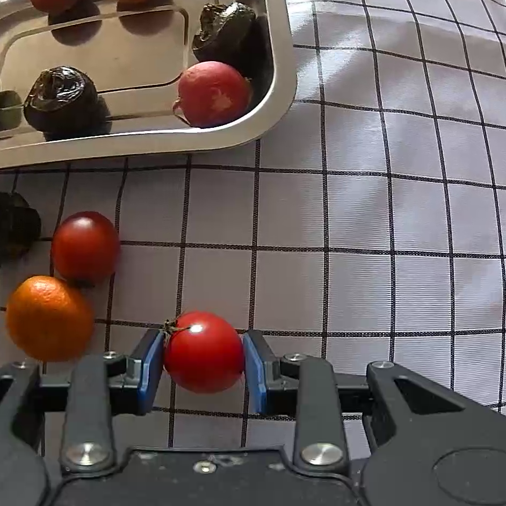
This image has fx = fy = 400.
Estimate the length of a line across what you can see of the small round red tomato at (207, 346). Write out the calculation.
Actual size: about 2.8 cm
Opposite edges: (193, 391), (218, 316)
Apparent size = sqrt((218 - 193)^2 + (391 - 316)^2) = 79 px
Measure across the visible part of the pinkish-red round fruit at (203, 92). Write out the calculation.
Actual size: about 3.7 cm
Opposite edges: (177, 88), (249, 101)
Apparent size = sqrt((249 - 177)^2 + (101 - 88)^2) = 73 px
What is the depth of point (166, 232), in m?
0.204
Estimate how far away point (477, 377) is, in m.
0.169
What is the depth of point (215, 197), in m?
0.206
